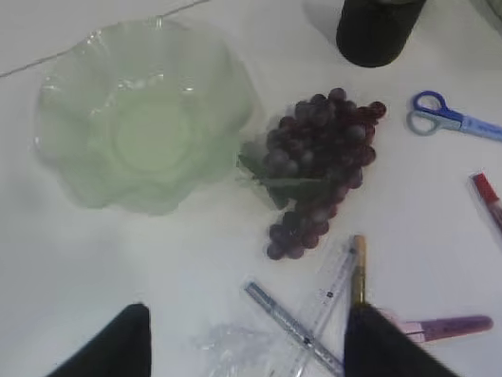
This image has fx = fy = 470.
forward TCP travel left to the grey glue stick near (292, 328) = 28.6 cm
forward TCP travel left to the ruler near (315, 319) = 29.5 cm
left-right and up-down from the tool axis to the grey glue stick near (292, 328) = 4.7 cm to the right, 19.7 cm down
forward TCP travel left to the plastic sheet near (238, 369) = 27.0 cm
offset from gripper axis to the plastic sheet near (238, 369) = 0.6 cm to the left, 23.5 cm down
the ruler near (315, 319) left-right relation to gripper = right
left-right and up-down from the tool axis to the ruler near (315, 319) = 7.1 cm to the right, 19.4 cm down
